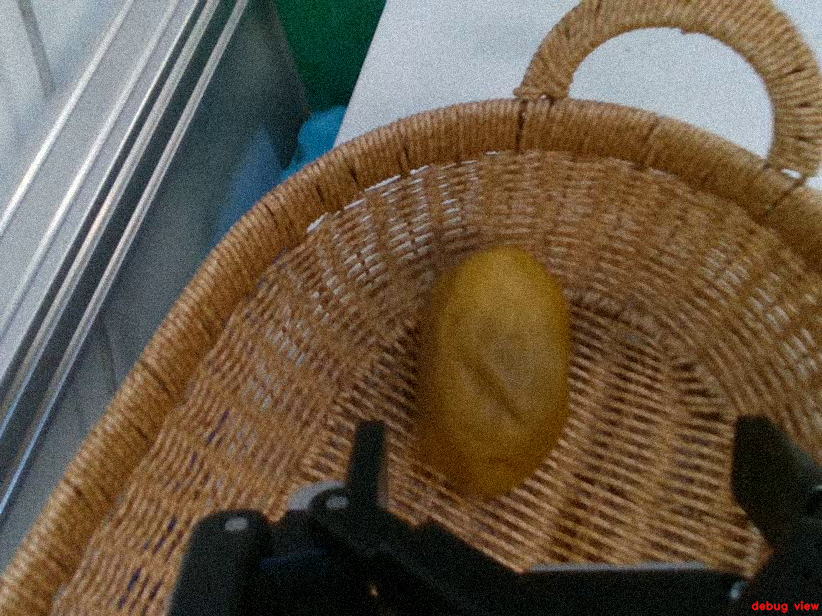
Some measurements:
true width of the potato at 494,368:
53 millimeters
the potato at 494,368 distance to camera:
264 millimeters
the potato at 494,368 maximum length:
90 millimeters
